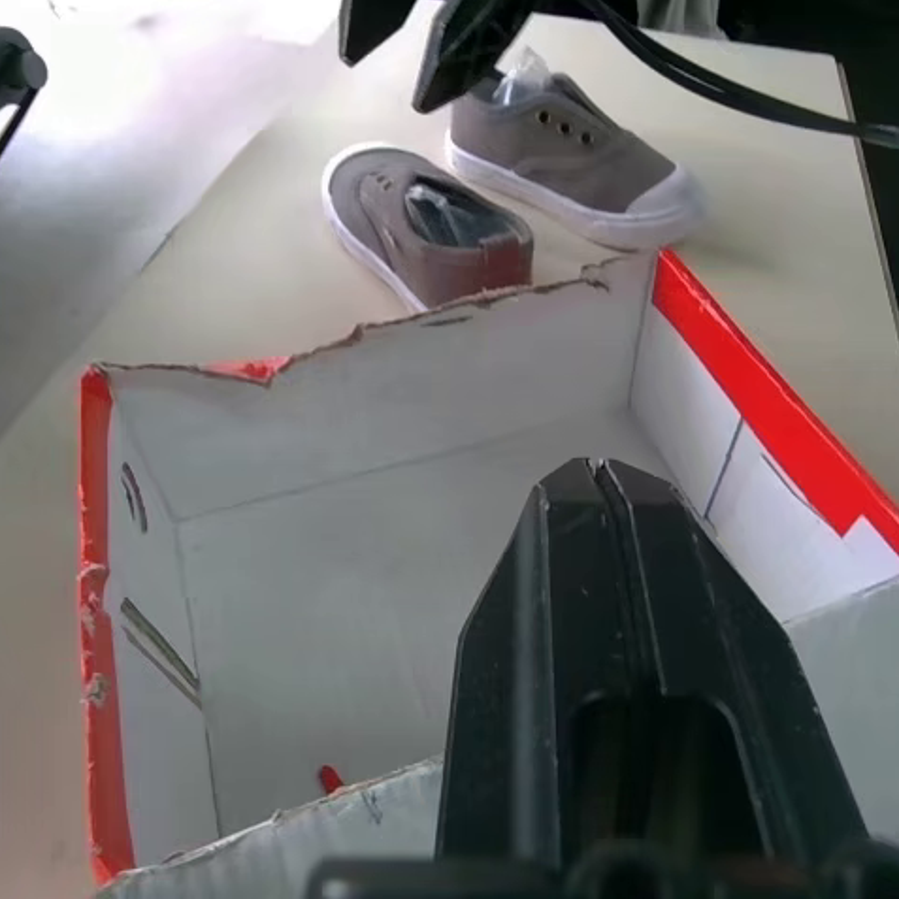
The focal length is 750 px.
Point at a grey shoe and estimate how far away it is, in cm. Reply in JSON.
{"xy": [440, 244], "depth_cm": 30.3}
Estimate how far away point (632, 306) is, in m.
0.268
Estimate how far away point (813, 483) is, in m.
0.210
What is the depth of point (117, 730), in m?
0.154
